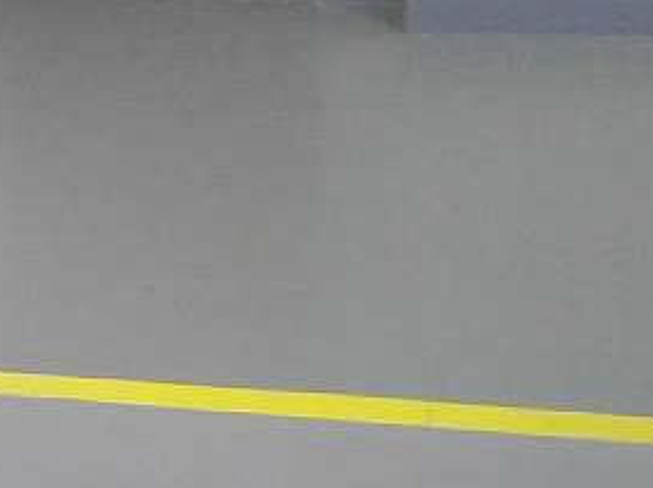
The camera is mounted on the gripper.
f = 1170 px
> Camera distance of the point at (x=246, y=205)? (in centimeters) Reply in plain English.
From the lens, the point at (x=246, y=205) is about 206.9 centimeters away.
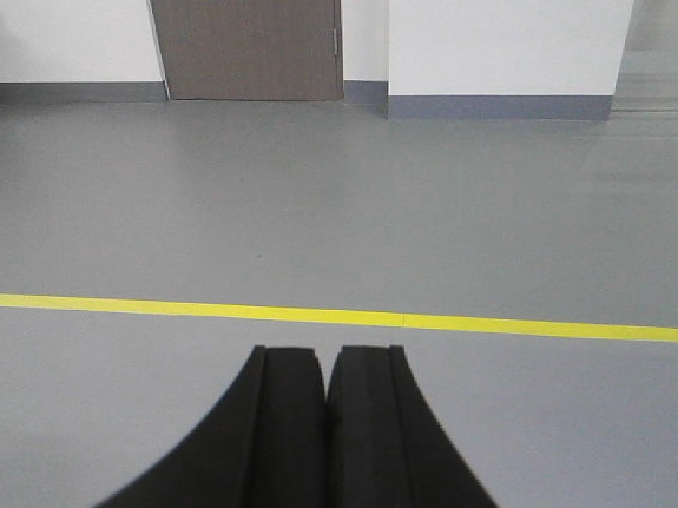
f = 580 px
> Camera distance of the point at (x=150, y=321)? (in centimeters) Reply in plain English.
From the lens, the point at (x=150, y=321) is about 152.4 centimeters away.
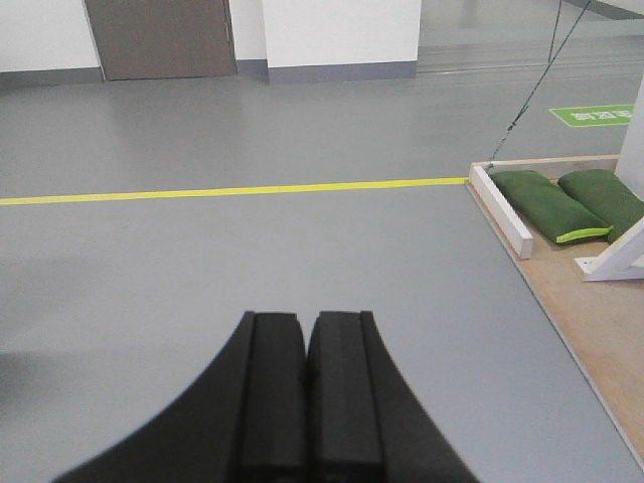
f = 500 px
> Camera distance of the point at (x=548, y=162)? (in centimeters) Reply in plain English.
From the lens, the point at (x=548, y=162) is about 192.6 centimeters away.
